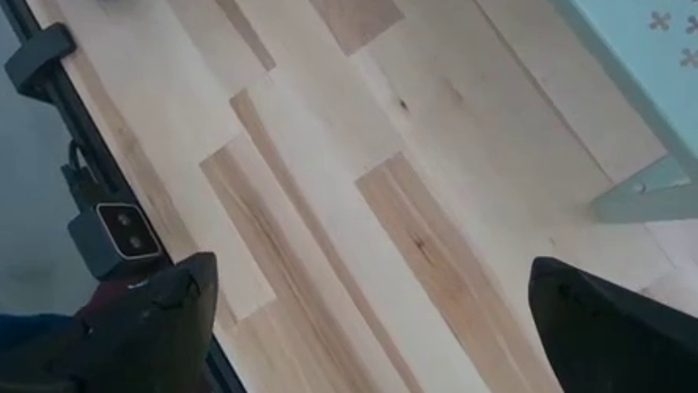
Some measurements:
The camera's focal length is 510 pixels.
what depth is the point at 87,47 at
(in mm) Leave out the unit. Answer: 389
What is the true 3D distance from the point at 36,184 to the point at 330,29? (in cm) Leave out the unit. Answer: 135.5
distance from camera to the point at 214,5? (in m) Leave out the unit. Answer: 0.370
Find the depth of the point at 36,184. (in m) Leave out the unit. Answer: 1.391
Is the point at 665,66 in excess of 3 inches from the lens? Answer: Yep
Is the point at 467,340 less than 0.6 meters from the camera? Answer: Yep
